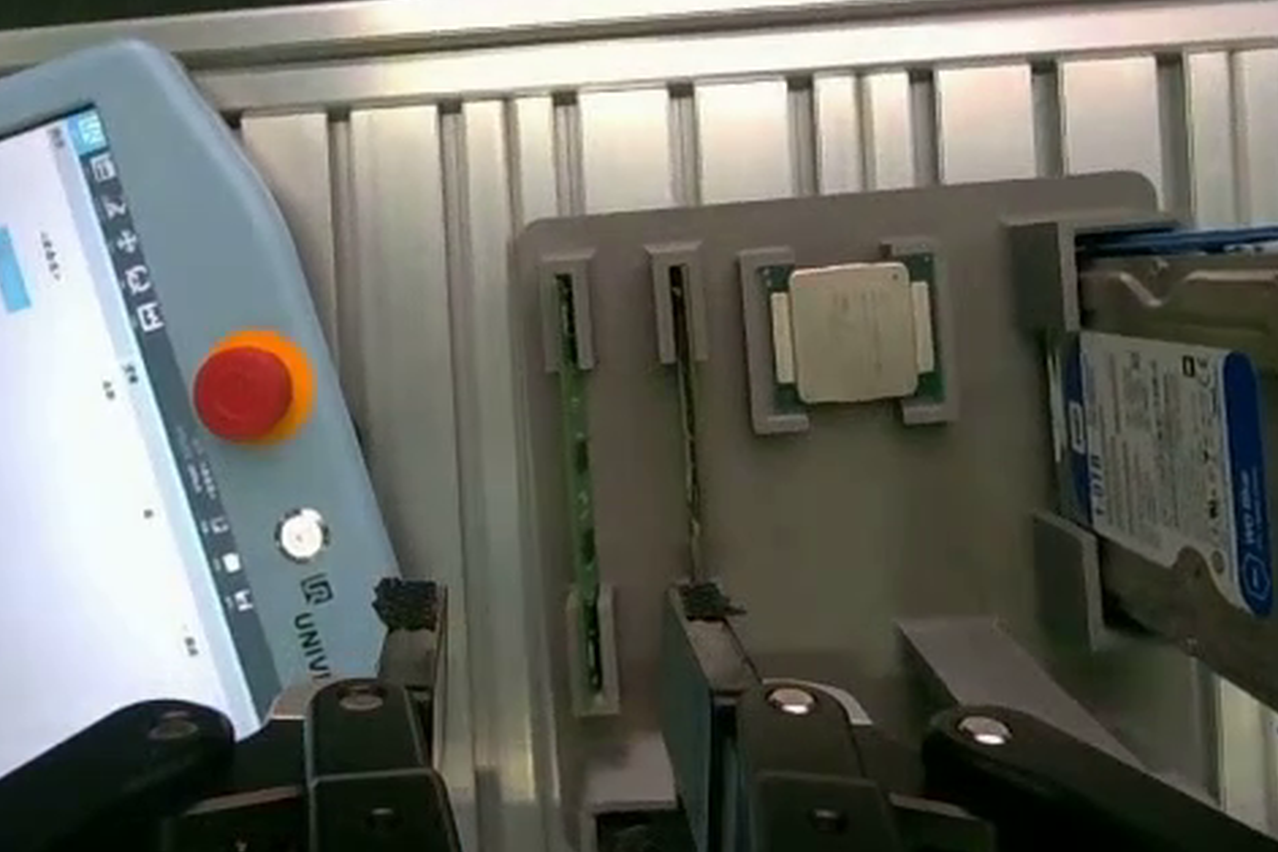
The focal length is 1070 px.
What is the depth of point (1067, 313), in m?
0.309
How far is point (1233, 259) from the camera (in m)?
0.235
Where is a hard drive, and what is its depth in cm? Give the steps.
Position in the image: (1208, 394)
Edges: (1218, 253), (1218, 671)
Size in pixels = 671 - 253 = 418 px
Physical size ≈ 10.0 cm
Depth = focal length * physical size / size in pixels = 1070 * 10.0 / 418 = 25.6 cm
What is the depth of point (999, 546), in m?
0.347
